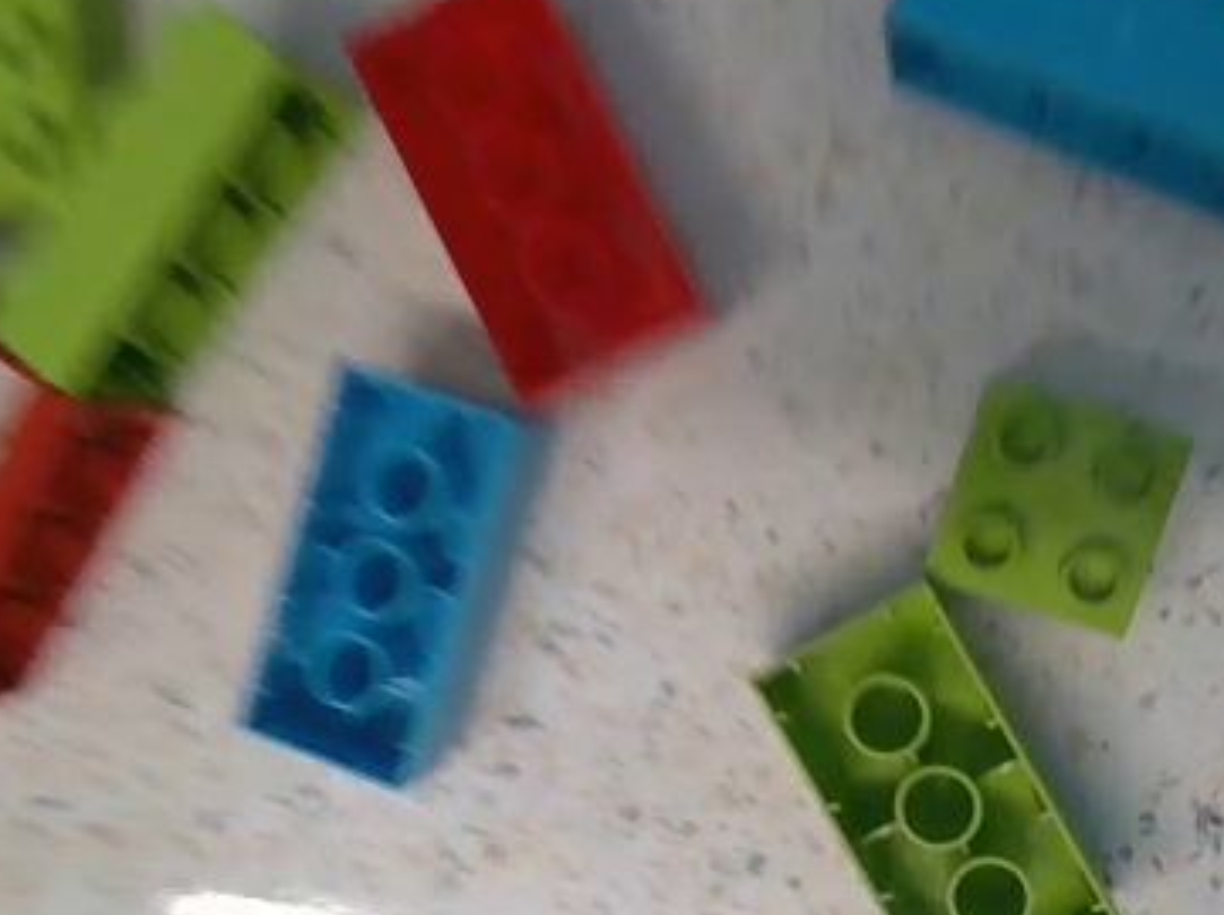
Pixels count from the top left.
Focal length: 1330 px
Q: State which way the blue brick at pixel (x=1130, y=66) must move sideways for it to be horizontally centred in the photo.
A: Left.
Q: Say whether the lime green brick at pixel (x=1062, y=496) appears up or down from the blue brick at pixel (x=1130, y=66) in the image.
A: Down.
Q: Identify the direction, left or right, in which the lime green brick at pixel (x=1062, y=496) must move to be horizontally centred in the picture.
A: Left.
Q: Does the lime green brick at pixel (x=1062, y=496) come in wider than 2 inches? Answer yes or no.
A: No.
